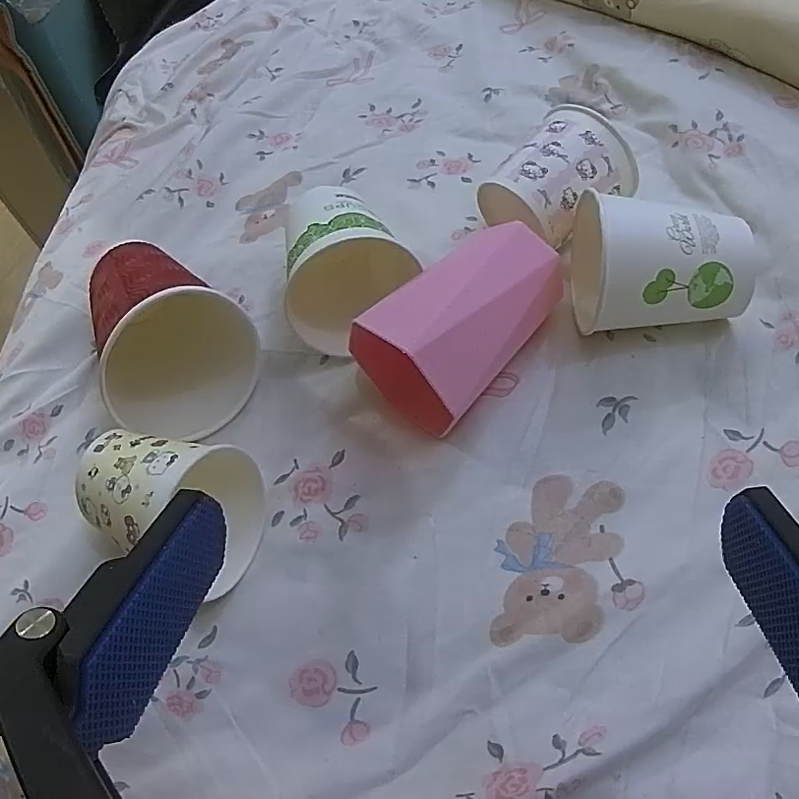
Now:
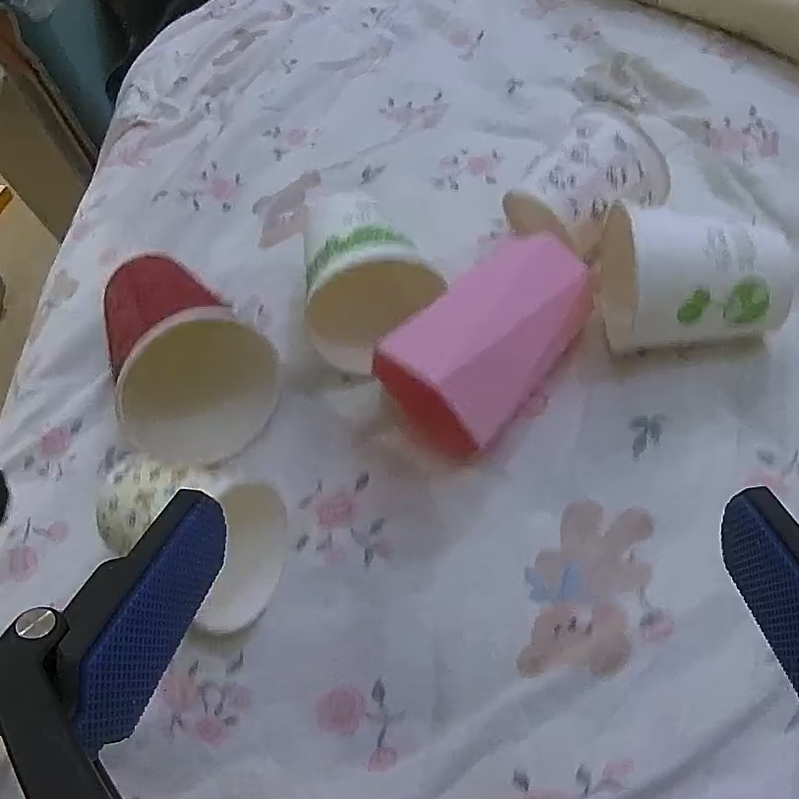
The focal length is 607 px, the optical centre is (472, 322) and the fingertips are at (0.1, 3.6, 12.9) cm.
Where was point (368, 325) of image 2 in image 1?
[346, 310]
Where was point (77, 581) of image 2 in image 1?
[67, 571]
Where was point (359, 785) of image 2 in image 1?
[331, 758]
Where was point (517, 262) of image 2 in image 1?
[489, 247]
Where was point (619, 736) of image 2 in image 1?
[593, 703]
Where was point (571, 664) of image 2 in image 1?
[544, 632]
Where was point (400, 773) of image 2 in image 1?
[373, 745]
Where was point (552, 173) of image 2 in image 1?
[524, 167]
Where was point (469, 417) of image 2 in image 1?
[442, 389]
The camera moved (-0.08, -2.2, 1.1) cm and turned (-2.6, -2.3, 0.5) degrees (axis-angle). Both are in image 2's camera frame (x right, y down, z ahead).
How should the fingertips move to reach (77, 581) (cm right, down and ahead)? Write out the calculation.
In image 1: (67, 571)
Lens distortion: too large to triangulate
Depth by eye ≈ 24.8 cm
Right of the camera ≈ -20.8 cm
Down from the camera ≈ 13.6 cm
From the fingertips = (right, down, depth) − fingertips = (-20.8, 13.6, 24.8) − (0.1, 3.6, 12.9) = (-20.9, 10.0, 11.9) cm
Is that point where the fingertips would close? no
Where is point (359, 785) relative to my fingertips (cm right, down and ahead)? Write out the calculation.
In image 1: (331, 758)
Lens distortion: too large to triangulate
Depth by eye ≈ 18.6 cm
Right of the camera ≈ -4.5 cm
Down from the camera ≈ 18.4 cm
From the fingertips = (right, down, depth) − fingertips = (-4.5, 18.4, 18.6) − (0.1, 3.6, 12.9) = (-4.6, 14.8, 5.7) cm
Is that point where the fingertips would close? no
